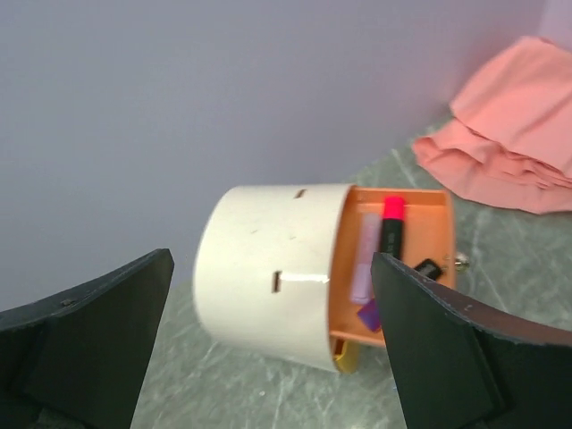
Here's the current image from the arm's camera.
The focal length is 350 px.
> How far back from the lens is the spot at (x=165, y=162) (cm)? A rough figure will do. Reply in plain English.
The camera sees the spot at (x=165, y=162) at a depth of 53 cm.
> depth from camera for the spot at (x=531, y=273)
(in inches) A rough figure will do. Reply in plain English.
The z-distance from the camera to the spot at (x=531, y=273) is 21 in.
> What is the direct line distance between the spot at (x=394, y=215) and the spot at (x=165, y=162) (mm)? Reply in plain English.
The distance from the spot at (x=394, y=215) to the spot at (x=165, y=162) is 341 mm.
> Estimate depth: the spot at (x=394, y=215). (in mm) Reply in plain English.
In camera coordinates, the spot at (x=394, y=215) has a depth of 423 mm.
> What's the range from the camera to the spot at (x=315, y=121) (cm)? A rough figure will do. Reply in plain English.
The z-distance from the camera to the spot at (x=315, y=121) is 60 cm.
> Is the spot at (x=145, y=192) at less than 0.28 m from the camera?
no
